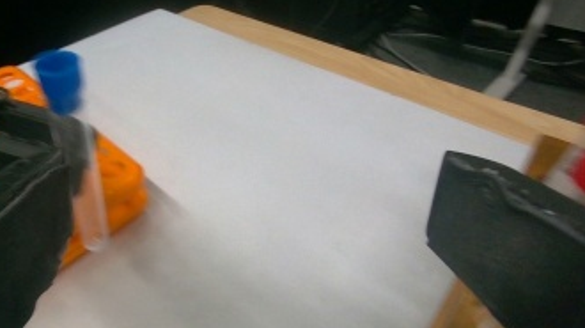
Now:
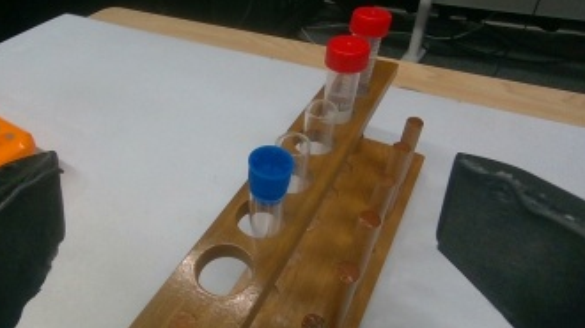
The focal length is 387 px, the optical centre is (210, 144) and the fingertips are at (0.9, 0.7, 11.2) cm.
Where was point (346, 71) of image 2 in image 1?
out of view
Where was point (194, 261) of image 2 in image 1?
out of view
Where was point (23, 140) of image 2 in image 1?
[134, 173]
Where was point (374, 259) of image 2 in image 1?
out of view
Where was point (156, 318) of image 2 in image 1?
out of view
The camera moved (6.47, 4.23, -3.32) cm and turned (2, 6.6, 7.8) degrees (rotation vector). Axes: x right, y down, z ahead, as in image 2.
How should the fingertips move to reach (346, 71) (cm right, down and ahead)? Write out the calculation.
Same point in image 1: out of view, so can't triangulate
Depth: about 18.9 cm
Right of the camera = (x - centre x) * depth / focal length = (346 - 210) * 18.9 / 387 = 6.6 cm
Down from the camera = (y - centre y) * depth / focal length = (71 - 144) * 18.9 / 387 = -3.6 cm
Offset = (right, down, depth) - fingertips = (6.6, -3.6, 18.9) - (0.9, 0.7, 11.2) = (5.7, -4.3, 7.7) cm
Between the fingers? no
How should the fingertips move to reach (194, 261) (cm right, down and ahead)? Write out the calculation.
Same point in image 1: out of view, so can't triangulate
Depth: about 15.5 cm
Right of the camera = (x - centre x) * depth / focal length = (194 - 210) * 15.5 / 387 = -0.6 cm
Down from the camera = (y - centre y) * depth / focal length = (261 - 144) * 15.5 / 387 = 4.7 cm
Offset = (right, down, depth) - fingertips = (-0.6, 4.7, 15.5) - (0.9, 0.7, 11.2) = (-1.5, 4.0, 4.3) cm
Between the fingers? no
